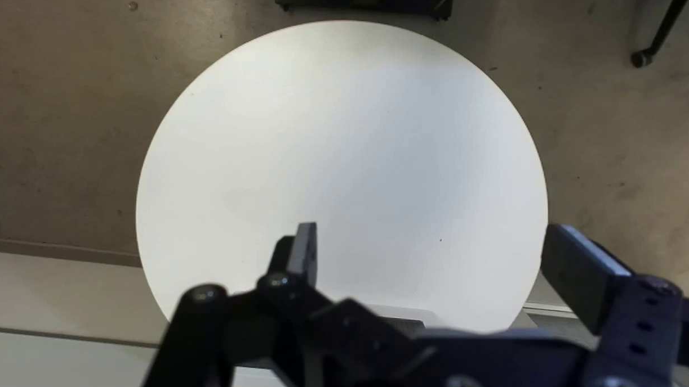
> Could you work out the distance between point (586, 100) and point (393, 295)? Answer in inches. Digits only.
47.4
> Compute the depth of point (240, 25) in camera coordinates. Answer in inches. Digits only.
59.7
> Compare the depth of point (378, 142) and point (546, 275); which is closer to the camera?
point (546, 275)
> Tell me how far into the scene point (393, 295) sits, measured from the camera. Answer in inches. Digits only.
38.6
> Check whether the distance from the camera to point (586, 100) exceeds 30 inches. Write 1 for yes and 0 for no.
1
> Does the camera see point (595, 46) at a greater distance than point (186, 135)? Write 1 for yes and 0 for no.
1
